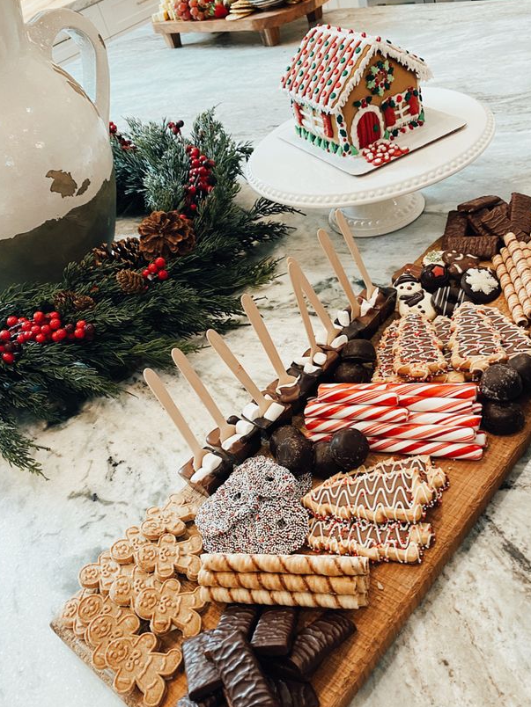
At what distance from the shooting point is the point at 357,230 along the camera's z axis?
131 cm

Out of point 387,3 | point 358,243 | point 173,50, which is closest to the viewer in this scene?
point 358,243

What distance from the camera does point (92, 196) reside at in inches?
46.4

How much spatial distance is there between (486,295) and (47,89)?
0.76 metres

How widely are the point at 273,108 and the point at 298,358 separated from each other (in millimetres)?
1061

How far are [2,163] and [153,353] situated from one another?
37 cm

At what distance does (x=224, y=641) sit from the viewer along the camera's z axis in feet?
2.12

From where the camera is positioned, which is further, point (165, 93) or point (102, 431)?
point (165, 93)

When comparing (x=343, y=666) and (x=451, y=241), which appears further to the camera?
(x=451, y=241)

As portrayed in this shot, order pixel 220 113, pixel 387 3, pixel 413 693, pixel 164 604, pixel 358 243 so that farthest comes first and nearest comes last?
pixel 387 3, pixel 220 113, pixel 358 243, pixel 164 604, pixel 413 693

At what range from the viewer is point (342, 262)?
125cm

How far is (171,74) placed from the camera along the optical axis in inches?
92.1

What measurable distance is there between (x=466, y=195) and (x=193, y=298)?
0.60 metres

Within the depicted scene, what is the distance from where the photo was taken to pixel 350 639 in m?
0.66

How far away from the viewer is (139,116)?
206 centimetres

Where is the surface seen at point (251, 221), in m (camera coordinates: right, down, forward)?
(-0.03, -0.26, 1.35)

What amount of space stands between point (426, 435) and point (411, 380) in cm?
12

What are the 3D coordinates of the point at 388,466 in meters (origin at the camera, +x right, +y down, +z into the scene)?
(0.14, 0.13, 0.80)

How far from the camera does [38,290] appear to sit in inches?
44.5

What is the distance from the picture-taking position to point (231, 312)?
3.91ft

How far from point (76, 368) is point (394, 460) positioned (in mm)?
536

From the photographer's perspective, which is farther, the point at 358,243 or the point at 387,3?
the point at 387,3

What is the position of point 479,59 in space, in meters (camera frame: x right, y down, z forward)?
(0.58, -0.79, 1.85)
